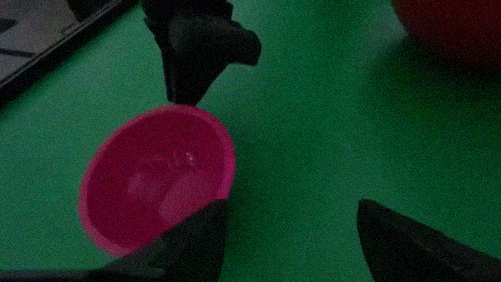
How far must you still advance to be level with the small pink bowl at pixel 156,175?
Around 133mm
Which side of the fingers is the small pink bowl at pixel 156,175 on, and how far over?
108mm left
